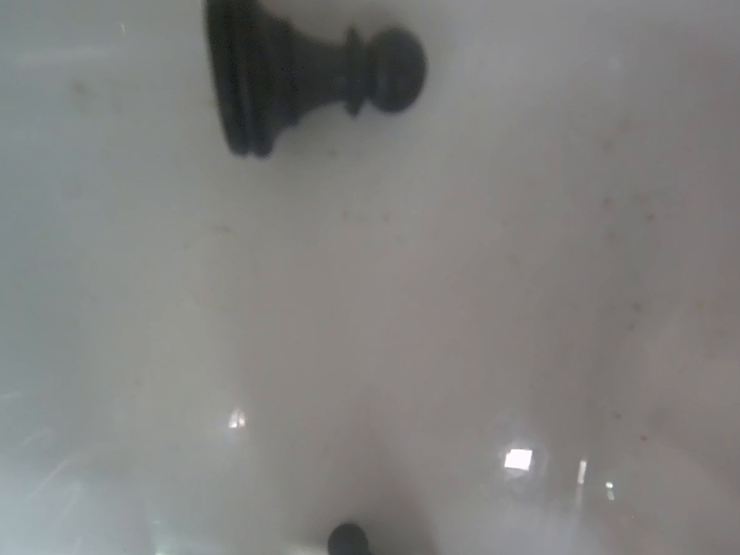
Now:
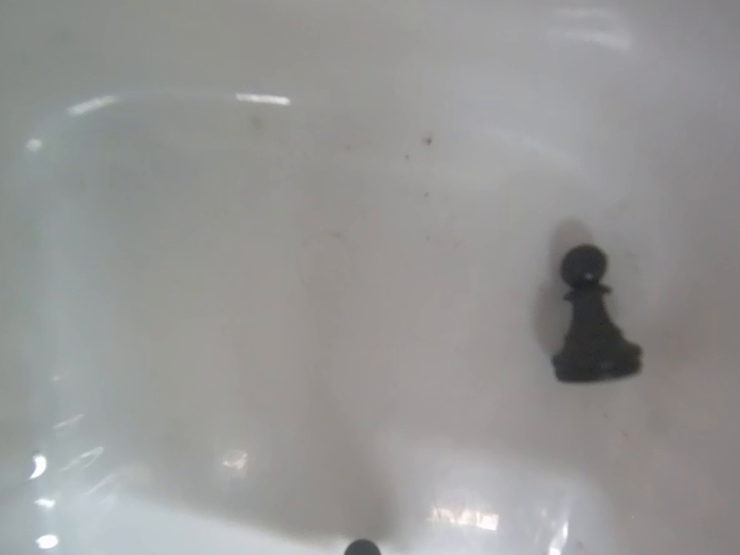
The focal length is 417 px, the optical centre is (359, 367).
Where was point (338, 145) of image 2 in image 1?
[195, 100]
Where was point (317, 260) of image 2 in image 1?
[204, 264]
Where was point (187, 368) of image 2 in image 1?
[84, 414]
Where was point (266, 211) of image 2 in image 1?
[121, 209]
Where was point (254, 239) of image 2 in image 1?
[118, 249]
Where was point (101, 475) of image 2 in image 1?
[29, 536]
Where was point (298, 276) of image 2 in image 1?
[185, 289]
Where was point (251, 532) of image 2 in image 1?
out of view
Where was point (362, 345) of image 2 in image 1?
[287, 363]
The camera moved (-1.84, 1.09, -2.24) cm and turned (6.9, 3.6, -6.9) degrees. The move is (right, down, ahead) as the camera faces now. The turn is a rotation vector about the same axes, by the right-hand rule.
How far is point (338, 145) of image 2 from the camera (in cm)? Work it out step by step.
In image 1: (195, 100)
Lens distortion: small, but non-square pixels can throw off triangulation
Depth by eye ≈ 8.2 cm
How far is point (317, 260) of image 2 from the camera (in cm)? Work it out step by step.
In image 1: (204, 264)
Lens distortion: small
With the camera's turn undone = (204, 264) rotated by (-6.9, -3.6, 6.9) degrees = (188, 295)
Parallax in x = 188 - 317 = -129 px
Pixels from centre = 188 - 359 = -171 px
Depth = (focal length × move right - pixels from centre × move ahead) / parallax = (417 × (-1.84) - (-171) × (-2.24)) / (-129) = (-767.28 - 383.04) / (-129) = -1150.32 / (-129) = 8.9 cm
